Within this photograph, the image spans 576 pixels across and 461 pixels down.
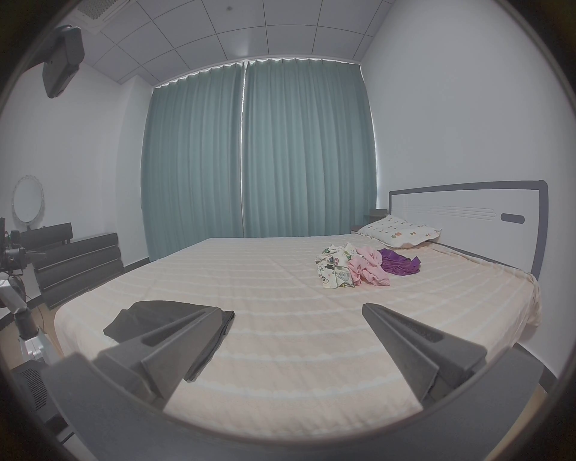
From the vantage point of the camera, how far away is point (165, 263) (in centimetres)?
79.5

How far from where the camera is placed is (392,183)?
1468 millimetres

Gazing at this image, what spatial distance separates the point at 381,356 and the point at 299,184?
5.830 ft

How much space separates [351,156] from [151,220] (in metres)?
2.960

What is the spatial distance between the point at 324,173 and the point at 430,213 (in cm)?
120.9

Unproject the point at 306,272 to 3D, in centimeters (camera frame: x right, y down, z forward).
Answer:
(8.7, 18.4, 68.2)

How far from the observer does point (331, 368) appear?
22.5cm

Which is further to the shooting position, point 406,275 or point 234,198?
point 234,198

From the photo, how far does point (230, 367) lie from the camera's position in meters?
0.226

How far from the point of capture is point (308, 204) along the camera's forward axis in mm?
1854

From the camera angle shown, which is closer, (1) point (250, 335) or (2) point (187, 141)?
(1) point (250, 335)

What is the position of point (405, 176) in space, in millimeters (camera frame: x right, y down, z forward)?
(1162, -533, 1255)

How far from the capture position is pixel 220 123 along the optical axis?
1667 mm

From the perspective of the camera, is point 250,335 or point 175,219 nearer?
point 250,335

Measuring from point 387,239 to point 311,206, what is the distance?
1017mm

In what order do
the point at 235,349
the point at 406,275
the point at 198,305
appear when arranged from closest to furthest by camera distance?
1. the point at 235,349
2. the point at 198,305
3. the point at 406,275

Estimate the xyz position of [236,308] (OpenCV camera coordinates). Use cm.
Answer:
(-15.3, 23.1, 42.7)

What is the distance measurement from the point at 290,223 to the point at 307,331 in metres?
1.590

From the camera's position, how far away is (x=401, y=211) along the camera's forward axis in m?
1.322

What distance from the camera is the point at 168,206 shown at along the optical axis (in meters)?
1.851

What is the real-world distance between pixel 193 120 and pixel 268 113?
1.052 metres

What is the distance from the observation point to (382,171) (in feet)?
5.341

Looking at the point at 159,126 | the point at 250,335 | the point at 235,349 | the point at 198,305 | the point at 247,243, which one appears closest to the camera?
the point at 235,349
